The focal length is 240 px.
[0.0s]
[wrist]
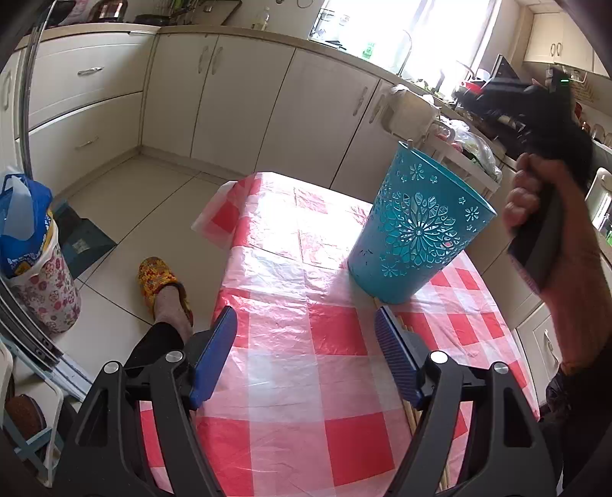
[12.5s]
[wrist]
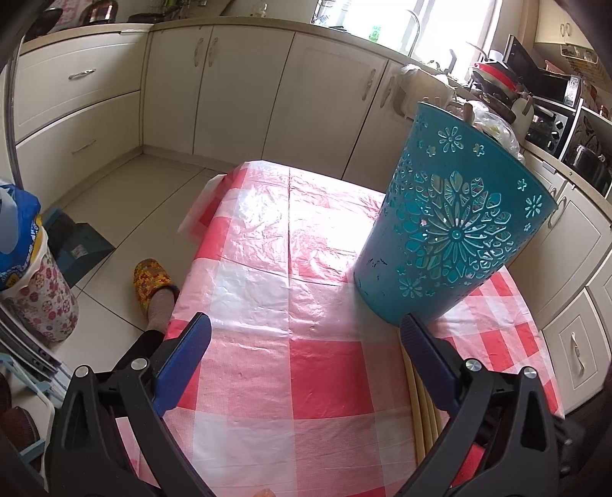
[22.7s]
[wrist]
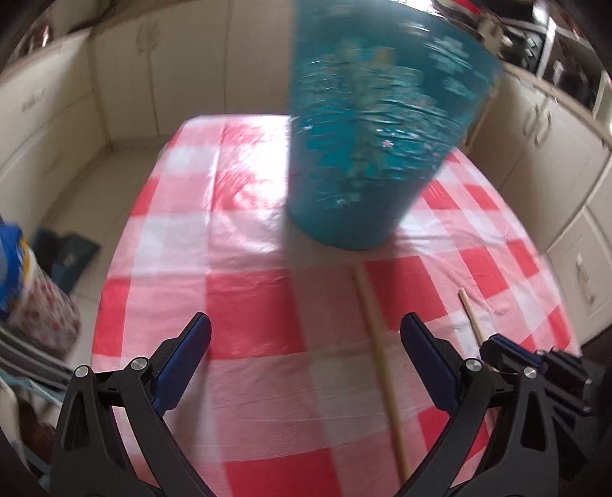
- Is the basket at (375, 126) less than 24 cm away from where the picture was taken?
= Yes.
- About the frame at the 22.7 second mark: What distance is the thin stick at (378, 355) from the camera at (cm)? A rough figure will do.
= 13
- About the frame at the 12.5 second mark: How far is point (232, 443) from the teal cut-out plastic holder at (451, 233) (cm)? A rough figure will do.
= 17
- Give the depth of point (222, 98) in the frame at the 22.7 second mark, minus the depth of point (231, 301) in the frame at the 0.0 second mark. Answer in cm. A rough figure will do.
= 61
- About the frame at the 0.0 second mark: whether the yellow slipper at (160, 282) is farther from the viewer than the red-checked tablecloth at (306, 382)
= Yes.
